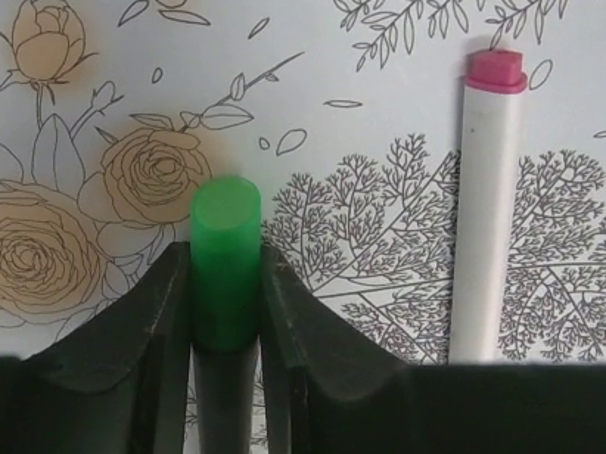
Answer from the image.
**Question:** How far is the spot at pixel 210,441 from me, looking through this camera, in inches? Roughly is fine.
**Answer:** 6

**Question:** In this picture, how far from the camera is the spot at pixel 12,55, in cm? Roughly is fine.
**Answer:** 12

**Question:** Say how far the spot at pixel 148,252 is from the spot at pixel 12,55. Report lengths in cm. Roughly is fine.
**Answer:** 6

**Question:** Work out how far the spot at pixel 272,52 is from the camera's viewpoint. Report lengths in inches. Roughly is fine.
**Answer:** 5

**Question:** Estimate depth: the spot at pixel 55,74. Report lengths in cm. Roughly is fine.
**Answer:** 12

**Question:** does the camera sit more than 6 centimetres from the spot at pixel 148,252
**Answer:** yes

